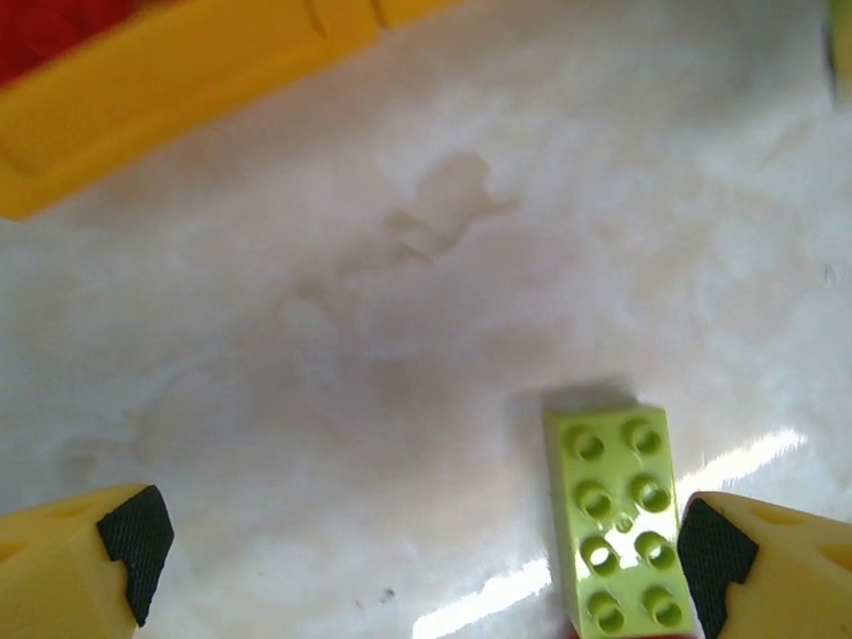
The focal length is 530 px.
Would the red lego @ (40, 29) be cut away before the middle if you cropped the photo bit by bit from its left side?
Yes
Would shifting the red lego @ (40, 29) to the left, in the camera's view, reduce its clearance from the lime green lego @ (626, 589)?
No
